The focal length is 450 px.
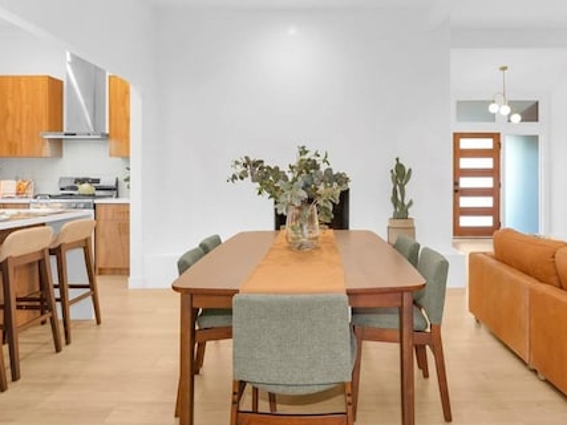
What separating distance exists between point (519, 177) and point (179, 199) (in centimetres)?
626

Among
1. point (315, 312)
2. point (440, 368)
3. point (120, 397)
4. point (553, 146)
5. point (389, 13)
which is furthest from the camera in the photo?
point (553, 146)

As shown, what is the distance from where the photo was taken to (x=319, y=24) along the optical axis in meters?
4.88

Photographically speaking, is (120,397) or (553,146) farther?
(553,146)

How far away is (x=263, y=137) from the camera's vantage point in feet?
16.5

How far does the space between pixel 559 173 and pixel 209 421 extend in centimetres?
740

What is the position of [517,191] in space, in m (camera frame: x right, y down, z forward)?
(4.35, -0.38, 8.06)

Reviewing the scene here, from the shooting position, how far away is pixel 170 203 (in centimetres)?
514

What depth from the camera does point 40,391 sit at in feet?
8.50

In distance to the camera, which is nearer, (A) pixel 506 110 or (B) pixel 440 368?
(B) pixel 440 368

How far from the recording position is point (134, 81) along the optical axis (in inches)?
179

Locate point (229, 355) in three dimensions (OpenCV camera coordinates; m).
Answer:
(-0.34, 0.91, 3.00)

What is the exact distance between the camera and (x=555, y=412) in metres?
2.12

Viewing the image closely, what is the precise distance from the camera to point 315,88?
4.96 meters

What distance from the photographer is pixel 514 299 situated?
258 centimetres

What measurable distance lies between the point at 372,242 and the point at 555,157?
6493mm

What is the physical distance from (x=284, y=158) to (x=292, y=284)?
3.40 metres

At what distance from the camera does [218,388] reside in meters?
2.53

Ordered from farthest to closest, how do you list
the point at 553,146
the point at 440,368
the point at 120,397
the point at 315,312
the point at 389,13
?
the point at 553,146, the point at 389,13, the point at 120,397, the point at 440,368, the point at 315,312

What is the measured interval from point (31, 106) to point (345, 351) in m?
5.27

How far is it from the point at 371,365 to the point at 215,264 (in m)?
1.25

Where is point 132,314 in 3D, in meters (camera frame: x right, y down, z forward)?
(-1.26, 0.84, 3.98)

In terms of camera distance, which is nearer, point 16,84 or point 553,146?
point 16,84
